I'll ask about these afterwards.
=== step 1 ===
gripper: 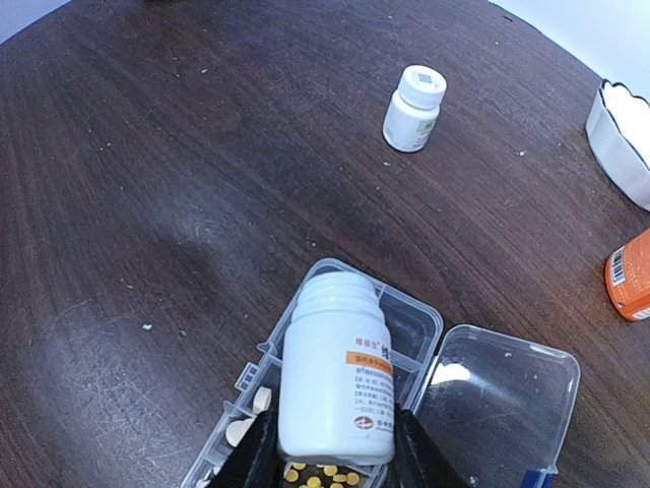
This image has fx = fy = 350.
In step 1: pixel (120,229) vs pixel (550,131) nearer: pixel (120,229)
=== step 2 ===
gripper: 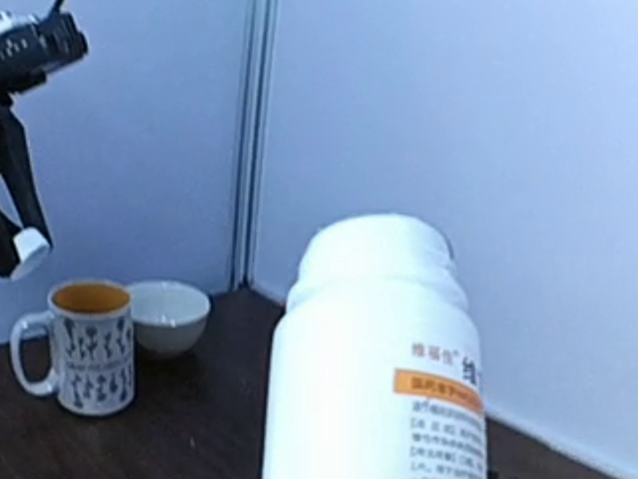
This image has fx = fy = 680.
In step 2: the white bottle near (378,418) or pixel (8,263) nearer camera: the white bottle near (378,418)
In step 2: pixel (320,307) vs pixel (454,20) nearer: pixel (320,307)
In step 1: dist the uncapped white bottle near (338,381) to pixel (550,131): 28 cm
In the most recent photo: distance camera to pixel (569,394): 69 cm
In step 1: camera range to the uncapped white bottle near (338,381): 8 cm
